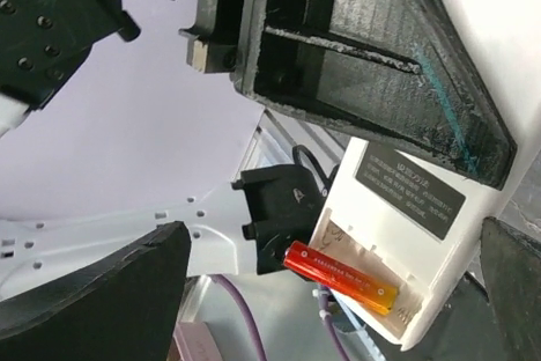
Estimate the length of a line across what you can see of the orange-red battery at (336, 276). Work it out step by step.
Real span ≈ 4.3 cm
Endpoints: (286, 253), (394, 304)
Apparent span = sqrt((394 - 286)^2 + (304 - 253)^2) = 119 px
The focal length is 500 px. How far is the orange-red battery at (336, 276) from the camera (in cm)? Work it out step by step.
Depth = focal length * real span / apparent span = 500 * 4.3 / 119 = 18.1 cm
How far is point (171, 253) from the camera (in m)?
0.134
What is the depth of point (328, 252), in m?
0.187
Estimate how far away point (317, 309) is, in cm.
55.5
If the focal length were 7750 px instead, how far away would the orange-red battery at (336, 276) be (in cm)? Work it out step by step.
Depth = focal length * real span / apparent span = 7750 * 4.3 / 119 = 280.0 cm
